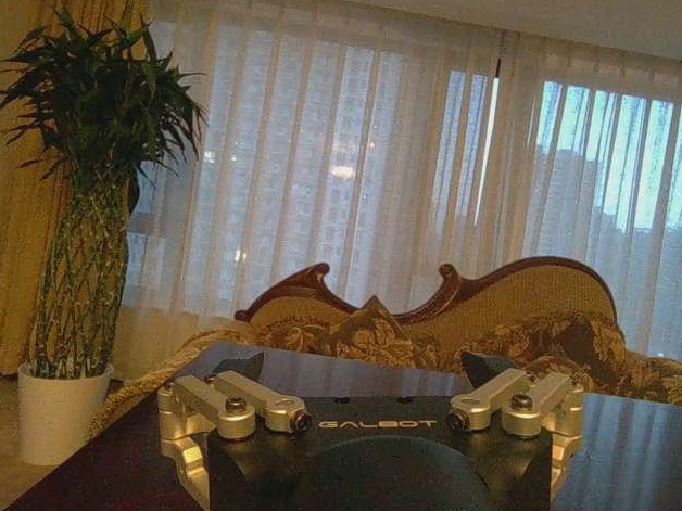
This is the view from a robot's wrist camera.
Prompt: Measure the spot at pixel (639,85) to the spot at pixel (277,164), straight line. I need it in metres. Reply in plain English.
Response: The actual distance between the spot at pixel (639,85) and the spot at pixel (277,164) is close to 2.23 m.

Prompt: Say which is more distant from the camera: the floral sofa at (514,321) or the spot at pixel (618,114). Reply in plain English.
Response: In this photo, of the floral sofa at (514,321) and the spot at pixel (618,114), the more distant one is the spot at pixel (618,114).

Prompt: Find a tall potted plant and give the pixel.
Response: (91,212)

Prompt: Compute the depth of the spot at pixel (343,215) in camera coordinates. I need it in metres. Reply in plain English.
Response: The spot at pixel (343,215) sits 2.51 m from the camera.

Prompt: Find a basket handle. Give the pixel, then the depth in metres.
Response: I can't see the basket handle here.

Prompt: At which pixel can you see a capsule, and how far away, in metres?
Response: I can't find the capsule in this picture.

